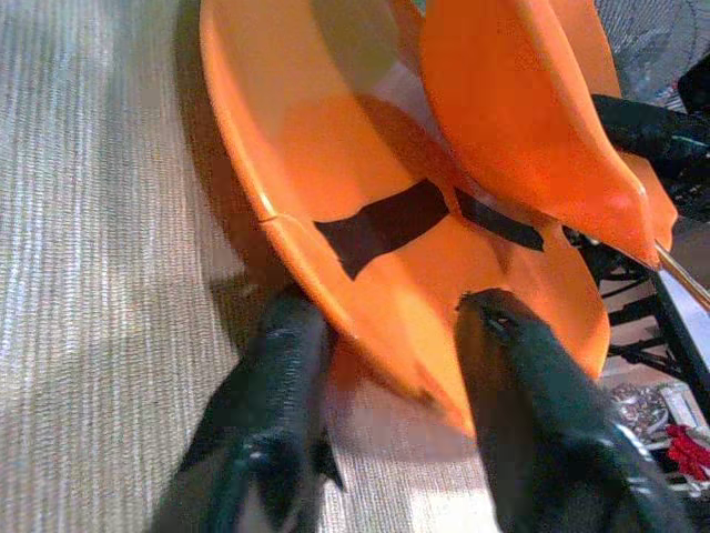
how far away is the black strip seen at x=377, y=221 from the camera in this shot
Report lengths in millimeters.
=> 142mm
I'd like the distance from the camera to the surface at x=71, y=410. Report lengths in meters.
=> 0.073m
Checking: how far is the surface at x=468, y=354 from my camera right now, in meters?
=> 0.089m
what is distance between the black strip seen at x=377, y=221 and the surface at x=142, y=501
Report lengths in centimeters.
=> 9.5cm
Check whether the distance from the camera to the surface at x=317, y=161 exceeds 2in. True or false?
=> True
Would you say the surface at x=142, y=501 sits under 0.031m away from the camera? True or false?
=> False
